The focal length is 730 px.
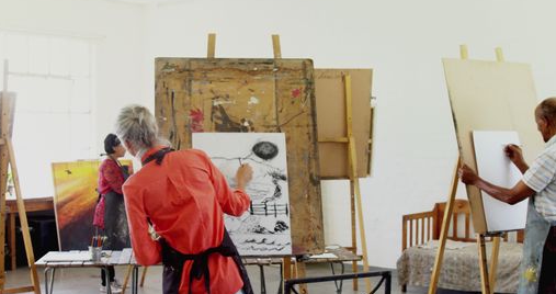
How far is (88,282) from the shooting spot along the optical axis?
649 cm

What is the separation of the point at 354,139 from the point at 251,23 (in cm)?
320

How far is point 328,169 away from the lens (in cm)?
480

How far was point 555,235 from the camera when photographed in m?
3.40

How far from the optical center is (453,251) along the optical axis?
19.4 ft

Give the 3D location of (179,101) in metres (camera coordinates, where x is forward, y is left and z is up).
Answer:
(3.44, 0.46, 0.21)

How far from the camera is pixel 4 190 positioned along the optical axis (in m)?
4.26

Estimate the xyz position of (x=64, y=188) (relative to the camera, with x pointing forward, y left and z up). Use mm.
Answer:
(6794, 1993, -383)

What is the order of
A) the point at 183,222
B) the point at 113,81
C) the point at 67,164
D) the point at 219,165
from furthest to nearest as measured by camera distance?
the point at 113,81, the point at 67,164, the point at 219,165, the point at 183,222

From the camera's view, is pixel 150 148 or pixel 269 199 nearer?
pixel 150 148

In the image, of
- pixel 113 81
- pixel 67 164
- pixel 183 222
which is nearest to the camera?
pixel 183 222

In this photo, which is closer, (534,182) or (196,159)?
(196,159)

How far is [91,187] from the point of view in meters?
6.93

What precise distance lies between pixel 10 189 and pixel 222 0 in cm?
302

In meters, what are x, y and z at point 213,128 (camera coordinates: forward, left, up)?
(3.41, 0.30, 0.08)

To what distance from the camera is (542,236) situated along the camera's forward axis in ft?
11.3

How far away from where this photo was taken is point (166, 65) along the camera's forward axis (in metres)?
3.47

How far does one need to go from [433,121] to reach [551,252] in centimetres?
349

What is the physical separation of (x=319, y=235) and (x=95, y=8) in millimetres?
5729

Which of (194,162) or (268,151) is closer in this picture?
(194,162)

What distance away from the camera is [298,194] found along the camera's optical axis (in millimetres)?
3405

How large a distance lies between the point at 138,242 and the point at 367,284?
3048 mm

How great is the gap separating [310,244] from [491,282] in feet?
3.76
